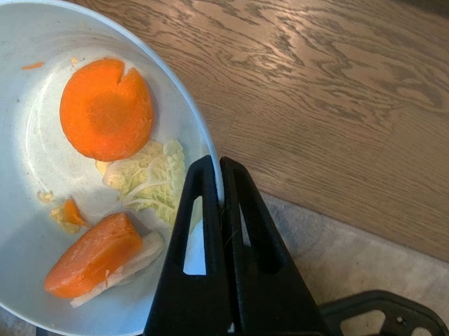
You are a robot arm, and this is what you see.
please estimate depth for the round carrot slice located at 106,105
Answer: approx. 13.9 cm
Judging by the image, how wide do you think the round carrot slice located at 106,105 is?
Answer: approx. 4.0 cm
